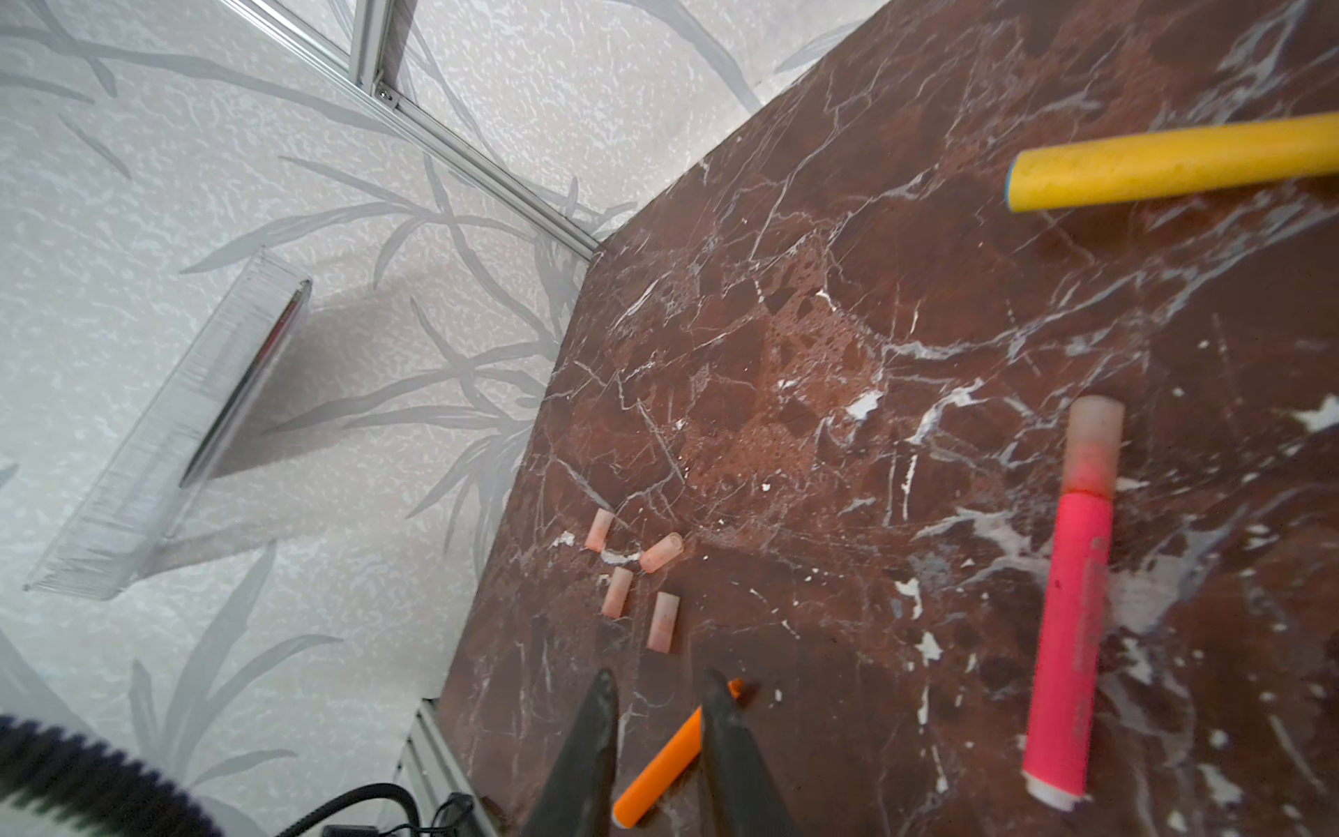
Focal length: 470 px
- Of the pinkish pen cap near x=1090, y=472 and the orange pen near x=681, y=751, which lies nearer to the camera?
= pinkish pen cap
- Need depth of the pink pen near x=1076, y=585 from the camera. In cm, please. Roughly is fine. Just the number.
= 17
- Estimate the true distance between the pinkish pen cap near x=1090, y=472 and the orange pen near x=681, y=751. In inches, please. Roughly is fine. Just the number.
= 9
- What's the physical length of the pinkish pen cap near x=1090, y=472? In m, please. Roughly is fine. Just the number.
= 0.04
